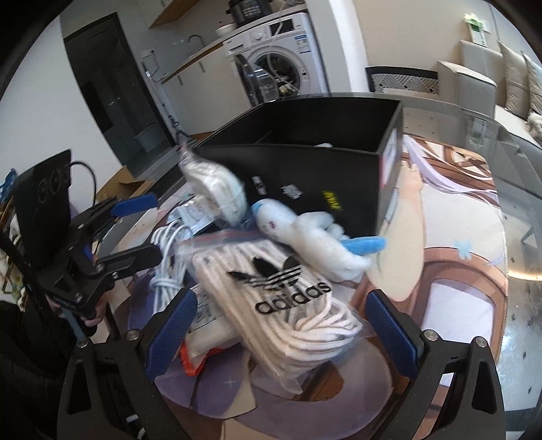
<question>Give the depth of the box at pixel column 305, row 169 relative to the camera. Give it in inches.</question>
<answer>About 4.9 inches.</answer>
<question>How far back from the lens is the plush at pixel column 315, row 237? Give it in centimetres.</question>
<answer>Close to 11.6 centimetres.</answer>
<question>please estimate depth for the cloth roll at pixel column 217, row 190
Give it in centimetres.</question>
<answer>The camera is 15.1 centimetres from the cloth roll at pixel column 217, row 190.</answer>
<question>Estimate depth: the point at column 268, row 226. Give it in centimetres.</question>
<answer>14.6 centimetres from the camera.</answer>
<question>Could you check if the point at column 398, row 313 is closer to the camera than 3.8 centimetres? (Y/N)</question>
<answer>N</answer>
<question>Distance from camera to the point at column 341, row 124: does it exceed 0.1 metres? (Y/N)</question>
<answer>Y</answer>
